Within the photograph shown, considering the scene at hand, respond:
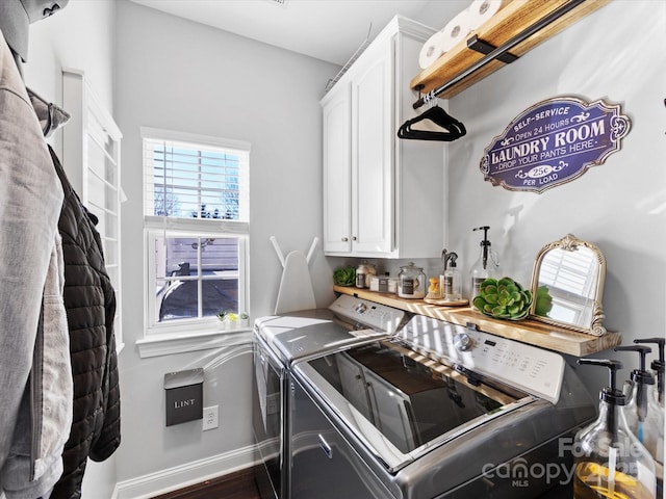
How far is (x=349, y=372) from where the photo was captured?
123cm

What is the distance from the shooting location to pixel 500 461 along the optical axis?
0.79 metres

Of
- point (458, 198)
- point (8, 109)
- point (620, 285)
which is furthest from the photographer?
point (458, 198)

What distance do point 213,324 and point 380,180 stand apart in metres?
1.49

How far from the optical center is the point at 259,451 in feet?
6.25

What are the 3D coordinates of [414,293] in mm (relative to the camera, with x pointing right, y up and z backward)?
(444, -240, -1694)

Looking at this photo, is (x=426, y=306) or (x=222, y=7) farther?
(x=222, y=7)

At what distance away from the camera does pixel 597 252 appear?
104cm

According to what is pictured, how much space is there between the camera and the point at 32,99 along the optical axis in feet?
2.37

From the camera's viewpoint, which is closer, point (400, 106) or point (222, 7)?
point (400, 106)

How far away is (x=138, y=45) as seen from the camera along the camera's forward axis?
1.90 meters

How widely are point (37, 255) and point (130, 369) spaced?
1650 mm

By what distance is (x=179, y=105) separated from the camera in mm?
2006

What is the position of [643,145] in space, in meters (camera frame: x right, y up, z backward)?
(0.99, 0.33, -1.00)

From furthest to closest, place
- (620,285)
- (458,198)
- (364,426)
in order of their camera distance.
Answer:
(458,198)
(620,285)
(364,426)

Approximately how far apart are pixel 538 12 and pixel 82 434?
1876mm

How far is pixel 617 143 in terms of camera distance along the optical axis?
1.05 m

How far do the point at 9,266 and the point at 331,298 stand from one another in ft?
6.63

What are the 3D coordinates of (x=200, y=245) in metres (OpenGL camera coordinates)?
(-0.92, 0.03, -2.15)

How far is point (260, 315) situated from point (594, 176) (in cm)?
198

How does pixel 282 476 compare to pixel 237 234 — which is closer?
pixel 282 476

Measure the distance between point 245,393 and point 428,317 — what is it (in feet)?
4.72

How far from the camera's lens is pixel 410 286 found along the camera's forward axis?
5.57ft
